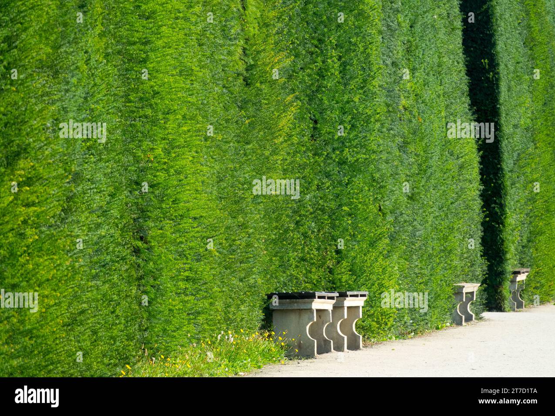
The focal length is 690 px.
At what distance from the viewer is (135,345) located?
792 cm

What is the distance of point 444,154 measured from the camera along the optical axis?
647 inches

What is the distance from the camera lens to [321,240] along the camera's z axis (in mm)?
11978

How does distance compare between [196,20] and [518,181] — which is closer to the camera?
[196,20]

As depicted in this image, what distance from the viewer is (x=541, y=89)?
24004 mm

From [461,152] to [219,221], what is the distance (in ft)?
32.5

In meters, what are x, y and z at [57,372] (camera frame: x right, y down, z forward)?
(-2.05, 1.54, 6.49)

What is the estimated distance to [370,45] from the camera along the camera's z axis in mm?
12871

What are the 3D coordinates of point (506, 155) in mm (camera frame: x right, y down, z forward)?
(6744, -1561, 20515)

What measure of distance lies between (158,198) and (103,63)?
1848 millimetres

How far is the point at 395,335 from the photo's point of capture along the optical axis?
518 inches

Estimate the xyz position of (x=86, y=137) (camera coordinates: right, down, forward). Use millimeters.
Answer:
(-1959, -721, 7117)

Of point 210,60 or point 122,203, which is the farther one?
point 210,60

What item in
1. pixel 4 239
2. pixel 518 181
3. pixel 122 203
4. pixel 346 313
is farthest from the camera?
pixel 518 181

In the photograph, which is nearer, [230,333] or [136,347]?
[136,347]

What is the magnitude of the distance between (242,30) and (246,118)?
137 cm

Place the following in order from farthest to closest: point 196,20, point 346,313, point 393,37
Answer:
point 393,37 > point 346,313 > point 196,20

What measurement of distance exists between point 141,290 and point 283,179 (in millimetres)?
3866

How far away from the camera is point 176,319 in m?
8.57

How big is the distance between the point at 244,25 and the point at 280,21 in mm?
1079

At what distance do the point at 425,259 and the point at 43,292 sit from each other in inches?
393

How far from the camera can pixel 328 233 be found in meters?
12.1

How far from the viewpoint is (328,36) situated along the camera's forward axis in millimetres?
12424
